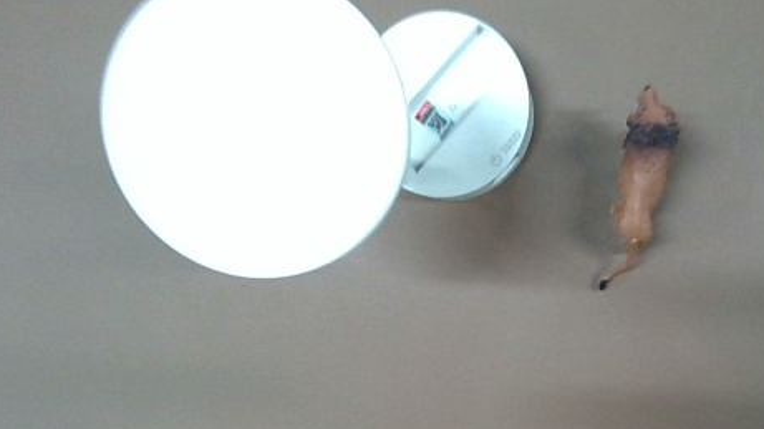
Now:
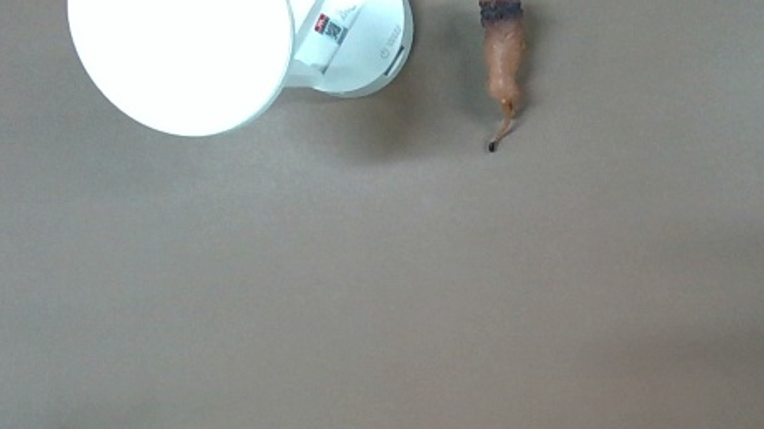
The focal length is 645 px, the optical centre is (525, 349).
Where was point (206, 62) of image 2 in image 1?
[278, 184]
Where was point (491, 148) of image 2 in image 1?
[601, 285]
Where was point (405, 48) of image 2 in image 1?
[519, 155]
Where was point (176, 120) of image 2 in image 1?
[222, 254]
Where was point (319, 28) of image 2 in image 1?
[420, 117]
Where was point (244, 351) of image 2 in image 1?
out of view
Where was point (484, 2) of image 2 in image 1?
[636, 123]
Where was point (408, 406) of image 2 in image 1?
out of view
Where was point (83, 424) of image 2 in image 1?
out of view
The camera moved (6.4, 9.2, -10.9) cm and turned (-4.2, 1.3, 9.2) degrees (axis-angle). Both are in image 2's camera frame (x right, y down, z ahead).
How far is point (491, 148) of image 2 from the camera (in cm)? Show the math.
Match in image 1: (601, 285)
Lens distortion: small
With the camera's turn undone = (601, 285) rotated by (4.2, -1.3, -9.2) degrees = (572, 227)
Parallax in x = 572 - 491 = 81 px
Pixels from centre = 572 - 525 = 47 px
Depth = (focal length × move right - pixels from centre × move ahead) / parallax = (645 × 6.4 - 47 × (-10.9)) / 81 = (4128 - (-512.3)) / 81 = 4640.3 / 81 = 57.3 cm
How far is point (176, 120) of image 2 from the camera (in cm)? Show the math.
Match in image 1: (222, 254)
Lens distortion: small
With the camera's turn undone = (222, 254) rotated by (4.2, -1.3, -9.2) degrees = (185, 256)
Parallax in y = 256 - 120 = 136 px
Pixels from centre = 256 - 349 = -93 px
Depth = (focal length × move down - pixels from centre × move ahead) / parallax = (645 × 9.2 - (-93) × (-10.9)) / 136 = (5934 - 1013.7) / 136 = 4920.3 / 136 = 36.2 cm
